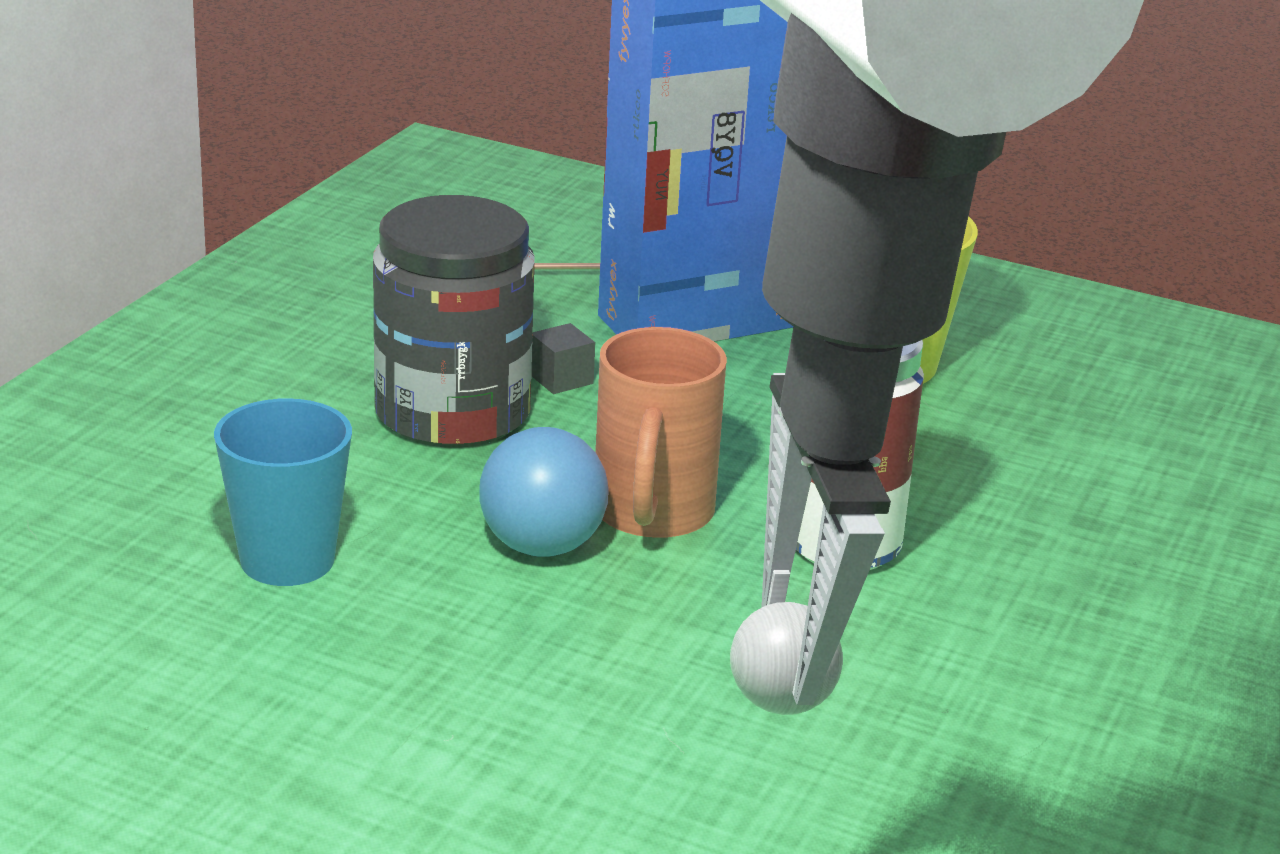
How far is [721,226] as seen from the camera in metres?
1.36

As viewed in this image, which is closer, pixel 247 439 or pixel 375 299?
pixel 247 439

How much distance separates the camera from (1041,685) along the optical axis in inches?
43.44

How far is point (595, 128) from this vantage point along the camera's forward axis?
13.398ft

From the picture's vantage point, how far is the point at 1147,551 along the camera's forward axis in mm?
1214

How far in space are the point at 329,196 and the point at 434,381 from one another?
35.6cm

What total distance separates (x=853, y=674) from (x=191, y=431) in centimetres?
41.1

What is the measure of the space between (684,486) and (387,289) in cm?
19.8

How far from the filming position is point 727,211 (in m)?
1.36

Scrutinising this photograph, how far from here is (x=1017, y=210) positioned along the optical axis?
151.92 inches

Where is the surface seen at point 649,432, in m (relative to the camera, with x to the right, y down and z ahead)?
(0.005, 0.003, 1.144)

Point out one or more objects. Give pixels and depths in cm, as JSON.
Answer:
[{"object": "jar", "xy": [453, 320], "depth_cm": 122.7}, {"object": "mug", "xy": [660, 429], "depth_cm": 117.0}]

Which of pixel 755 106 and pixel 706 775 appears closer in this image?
pixel 706 775

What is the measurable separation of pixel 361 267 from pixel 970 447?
42.0 centimetres

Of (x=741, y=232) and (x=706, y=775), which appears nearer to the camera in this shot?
(x=706, y=775)

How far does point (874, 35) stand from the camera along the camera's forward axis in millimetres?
666

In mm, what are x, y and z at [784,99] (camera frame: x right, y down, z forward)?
(47, -106, 738)

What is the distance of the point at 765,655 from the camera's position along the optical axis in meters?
0.85
